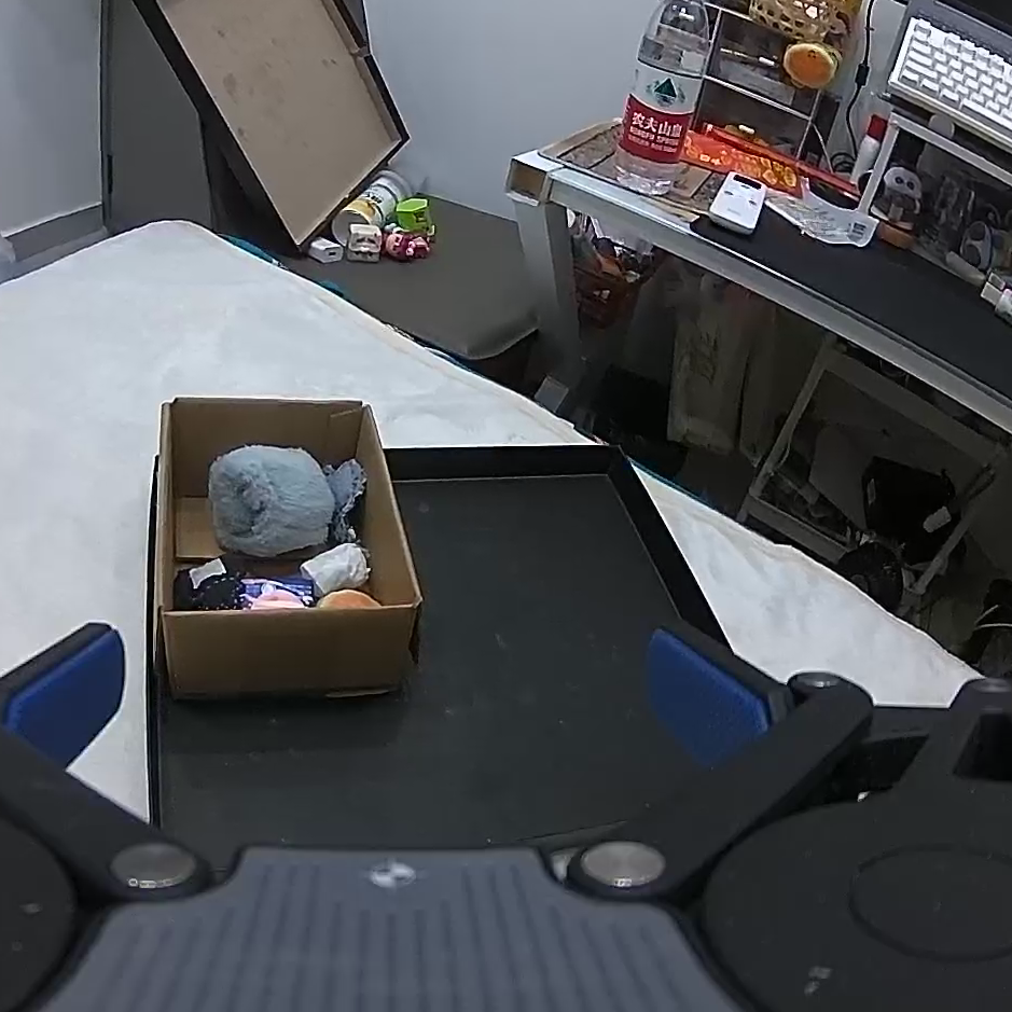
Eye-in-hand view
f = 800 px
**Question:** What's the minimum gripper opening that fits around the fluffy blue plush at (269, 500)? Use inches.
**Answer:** Roughly 3.5 in

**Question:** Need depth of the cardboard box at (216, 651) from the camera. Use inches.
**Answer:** Roughly 17.5 in

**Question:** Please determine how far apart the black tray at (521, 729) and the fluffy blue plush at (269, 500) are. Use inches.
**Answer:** Roughly 9.0 in

